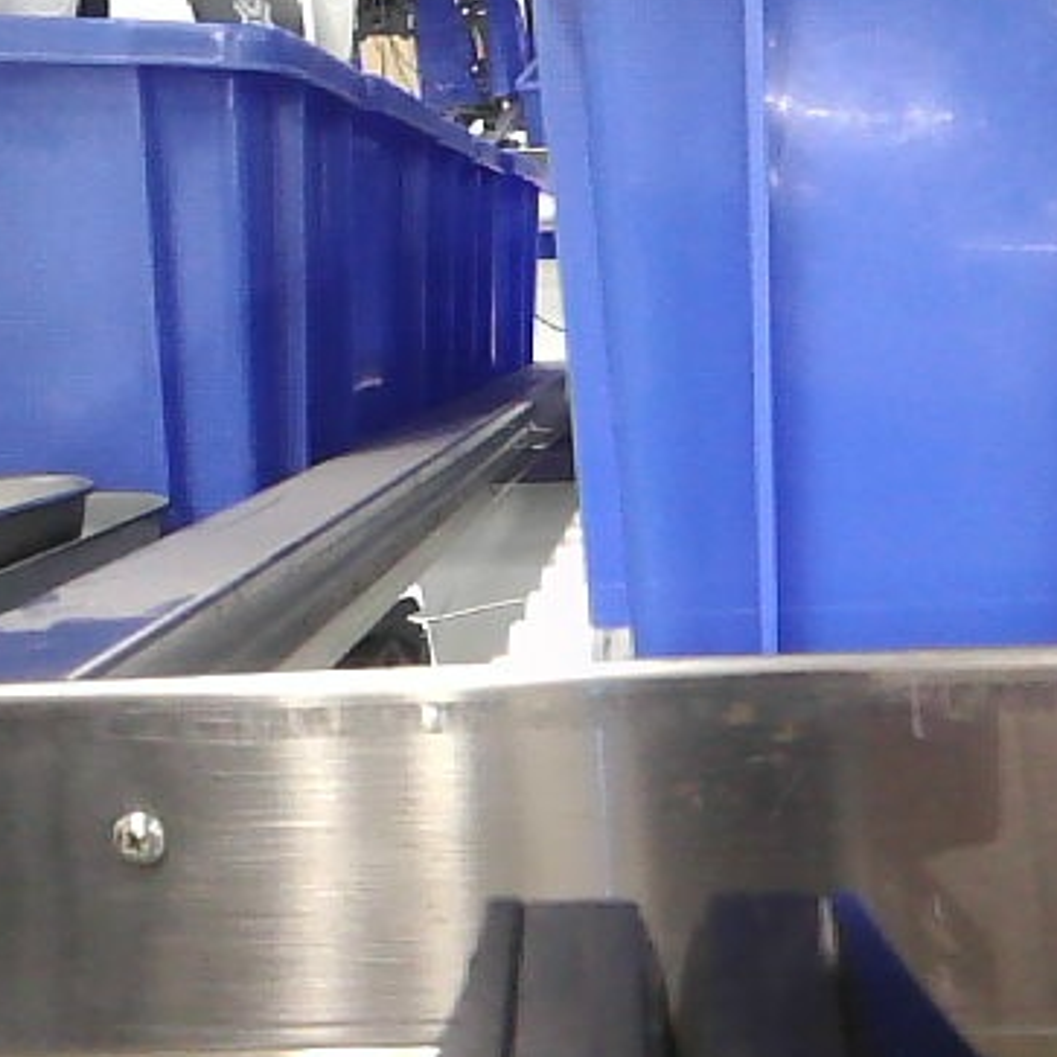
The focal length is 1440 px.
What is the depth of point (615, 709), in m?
0.242
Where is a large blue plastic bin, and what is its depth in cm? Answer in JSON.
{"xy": [176, 260], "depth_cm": 48.1}
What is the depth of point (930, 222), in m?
0.239
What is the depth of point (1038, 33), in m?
0.231
